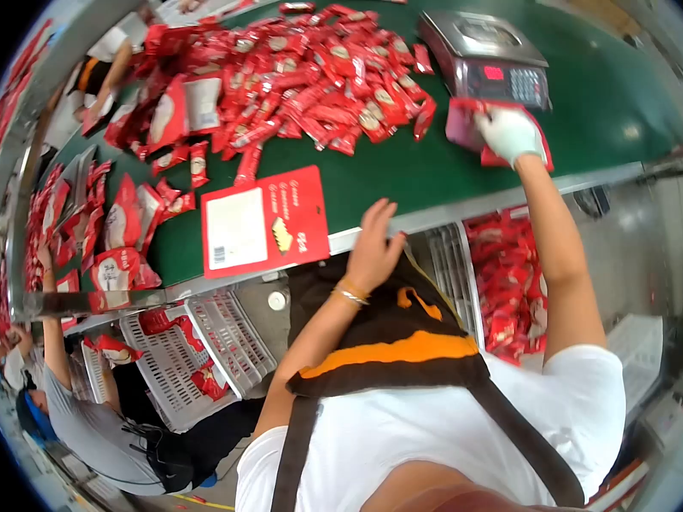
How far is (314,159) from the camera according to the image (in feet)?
1.827

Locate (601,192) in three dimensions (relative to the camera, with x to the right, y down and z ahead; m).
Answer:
(1.019, -0.259, 0.624)

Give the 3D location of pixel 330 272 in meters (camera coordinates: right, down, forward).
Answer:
(-0.025, 0.038, 0.608)

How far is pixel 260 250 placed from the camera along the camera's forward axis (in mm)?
539

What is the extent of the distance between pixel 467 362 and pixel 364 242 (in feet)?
0.845

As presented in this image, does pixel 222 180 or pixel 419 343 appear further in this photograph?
pixel 222 180

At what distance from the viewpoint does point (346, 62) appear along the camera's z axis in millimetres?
431

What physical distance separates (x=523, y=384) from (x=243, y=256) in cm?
53.7

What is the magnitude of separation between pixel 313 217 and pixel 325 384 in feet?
1.150

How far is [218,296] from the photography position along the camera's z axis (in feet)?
3.455

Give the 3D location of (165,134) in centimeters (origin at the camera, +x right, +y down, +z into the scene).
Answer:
(-45.3, -30.2, 50.1)

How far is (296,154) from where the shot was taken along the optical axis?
0.563 meters

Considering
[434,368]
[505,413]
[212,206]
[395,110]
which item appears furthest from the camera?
[212,206]

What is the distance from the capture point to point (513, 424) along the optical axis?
0.151 meters

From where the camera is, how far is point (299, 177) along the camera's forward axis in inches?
21.42

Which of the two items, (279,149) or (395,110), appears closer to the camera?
(395,110)

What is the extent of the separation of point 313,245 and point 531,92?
70.1 centimetres

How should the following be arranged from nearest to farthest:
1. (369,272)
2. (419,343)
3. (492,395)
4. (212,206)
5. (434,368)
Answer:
(492,395) → (434,368) → (419,343) → (369,272) → (212,206)

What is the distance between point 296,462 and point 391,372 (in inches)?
5.40

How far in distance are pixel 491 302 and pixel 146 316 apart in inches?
57.17

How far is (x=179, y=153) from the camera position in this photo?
564 mm

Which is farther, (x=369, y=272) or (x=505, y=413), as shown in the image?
(x=369, y=272)

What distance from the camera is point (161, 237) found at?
58.2cm
